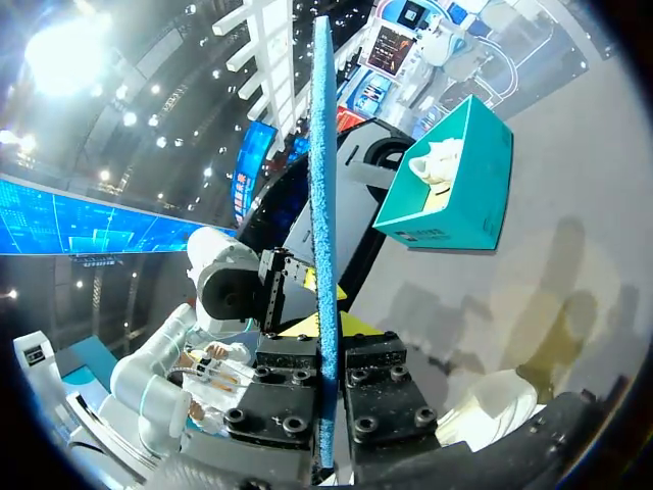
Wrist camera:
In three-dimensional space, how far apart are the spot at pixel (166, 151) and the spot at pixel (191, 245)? 5.55 metres
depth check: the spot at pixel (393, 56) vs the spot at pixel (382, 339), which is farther the spot at pixel (393, 56)
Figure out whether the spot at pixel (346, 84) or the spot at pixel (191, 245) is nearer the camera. the spot at pixel (191, 245)
